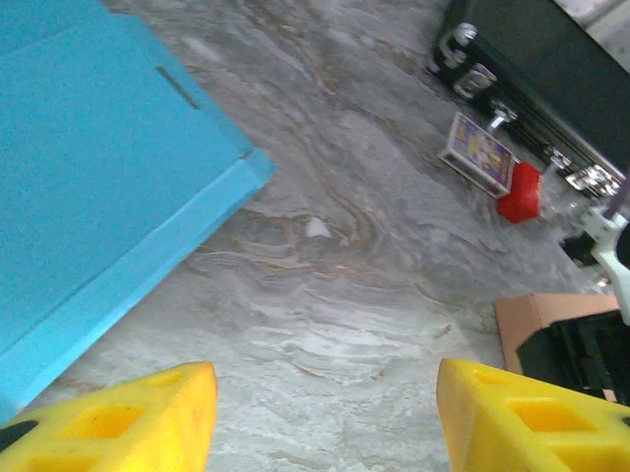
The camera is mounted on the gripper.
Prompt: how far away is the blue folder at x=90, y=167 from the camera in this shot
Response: 23.1 cm

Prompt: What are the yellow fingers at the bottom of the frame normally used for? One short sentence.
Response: They're used to grip and pick up objects.

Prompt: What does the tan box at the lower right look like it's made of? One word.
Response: Cardboard

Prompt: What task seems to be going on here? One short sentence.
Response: The open gripper is held over a surface with assorted items around it, but it isn't clear which one it's going for, if any.

